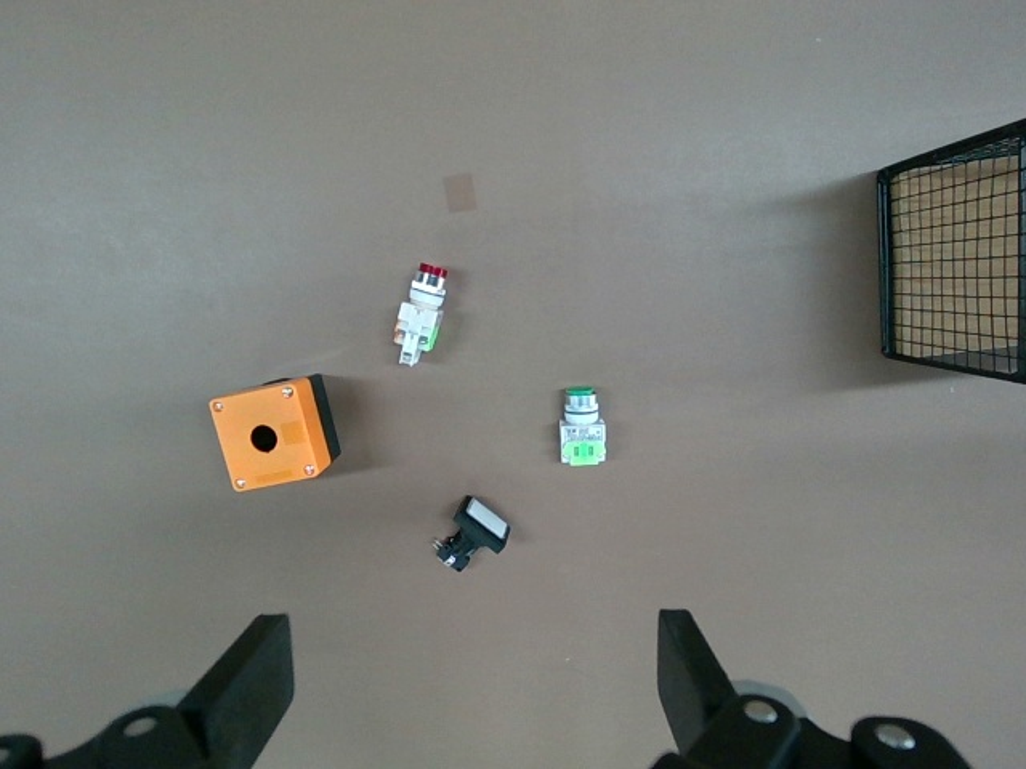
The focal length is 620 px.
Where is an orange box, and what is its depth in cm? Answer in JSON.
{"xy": [276, 428], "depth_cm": 48.4}
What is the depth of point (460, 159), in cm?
51.2
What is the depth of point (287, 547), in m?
0.57
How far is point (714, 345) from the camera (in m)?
0.54
